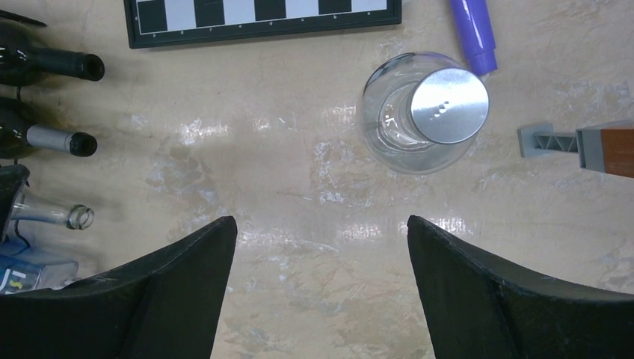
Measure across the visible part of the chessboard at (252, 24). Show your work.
True span ~ 30.8 cm
Edge pixels: (127, 24), (392, 24)
Span in the image = 392 - 127 = 265 px
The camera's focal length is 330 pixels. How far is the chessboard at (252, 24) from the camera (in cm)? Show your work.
Distance = focal length * true span / span in the image = 330 * 30.8 / 265 = 38.4 cm
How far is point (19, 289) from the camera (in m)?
0.394
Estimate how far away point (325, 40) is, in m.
0.370
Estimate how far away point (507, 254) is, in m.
0.378
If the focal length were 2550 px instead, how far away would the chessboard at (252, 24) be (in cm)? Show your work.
Distance = focal length * true span / span in the image = 2550 * 30.8 / 265 = 296.4 cm
